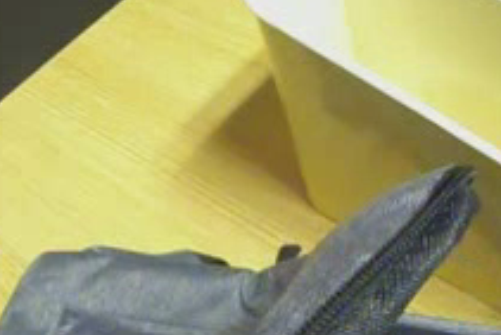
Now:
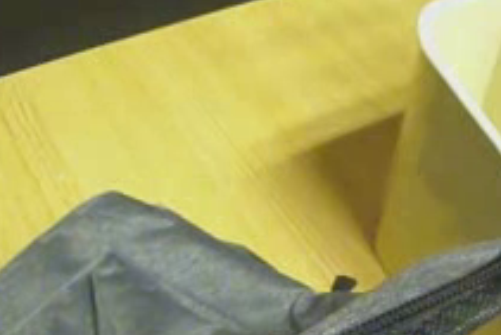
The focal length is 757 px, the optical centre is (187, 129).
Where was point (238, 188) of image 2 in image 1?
[162, 196]
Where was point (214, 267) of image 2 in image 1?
[160, 284]
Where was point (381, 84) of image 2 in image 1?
[255, 43]
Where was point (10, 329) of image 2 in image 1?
out of view
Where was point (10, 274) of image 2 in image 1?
out of view
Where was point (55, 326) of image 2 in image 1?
out of view
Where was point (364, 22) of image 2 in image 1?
out of view
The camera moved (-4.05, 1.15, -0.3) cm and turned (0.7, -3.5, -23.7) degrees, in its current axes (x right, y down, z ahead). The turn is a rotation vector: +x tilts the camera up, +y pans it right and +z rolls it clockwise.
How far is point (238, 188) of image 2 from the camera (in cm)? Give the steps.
In image 1: (162, 196)
Lens distortion: too large to triangulate
Estimated depth ≈ 53.6 cm
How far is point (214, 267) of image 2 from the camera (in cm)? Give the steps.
In image 1: (160, 284)
Lens distortion: too large to triangulate
Estimated depth ≈ 43.9 cm
